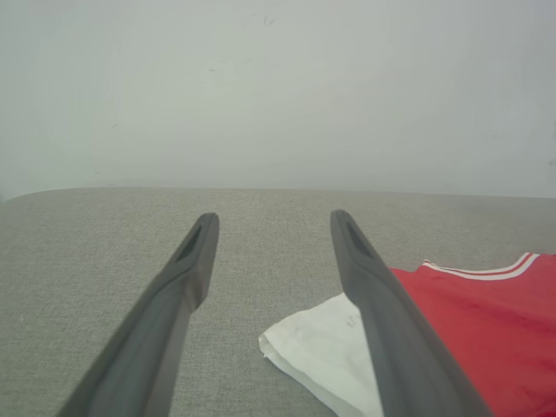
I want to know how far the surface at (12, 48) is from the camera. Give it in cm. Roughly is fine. Depth: 50 centimeters.
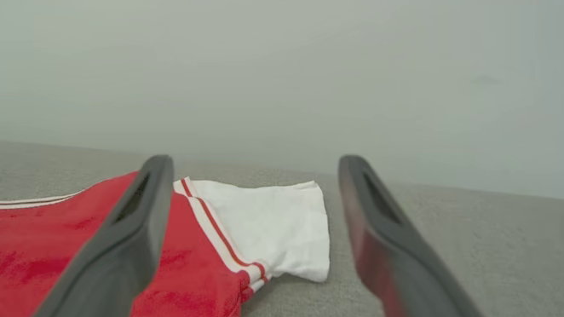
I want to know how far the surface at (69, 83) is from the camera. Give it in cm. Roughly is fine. Depth: 64 centimeters.
